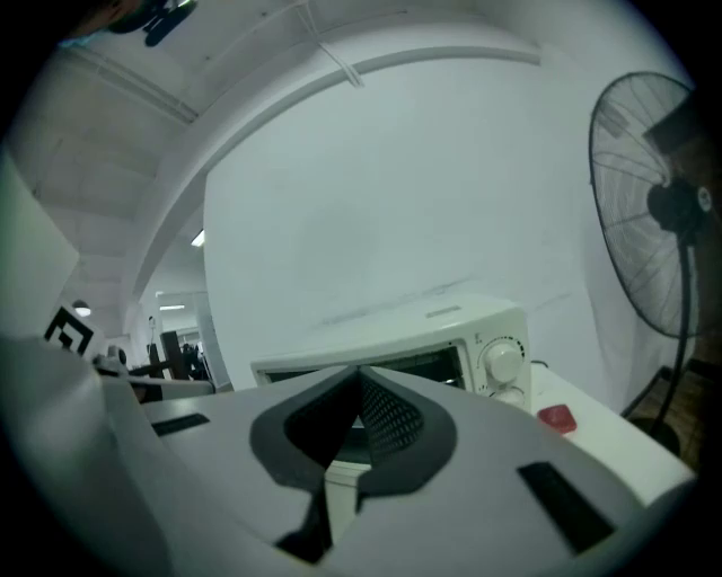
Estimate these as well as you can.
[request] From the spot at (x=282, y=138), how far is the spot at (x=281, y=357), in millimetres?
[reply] Roughly 881 mm.
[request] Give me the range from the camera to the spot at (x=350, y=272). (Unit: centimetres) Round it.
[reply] The camera is 49 cm from the spot at (x=350, y=272).
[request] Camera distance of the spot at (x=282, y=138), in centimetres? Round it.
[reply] Looks like 58 cm.
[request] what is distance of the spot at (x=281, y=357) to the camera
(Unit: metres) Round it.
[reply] Roughly 0.25 m from the viewpoint.
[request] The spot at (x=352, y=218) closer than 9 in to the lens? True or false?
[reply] false
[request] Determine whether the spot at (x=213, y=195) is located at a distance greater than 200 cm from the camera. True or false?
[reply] false
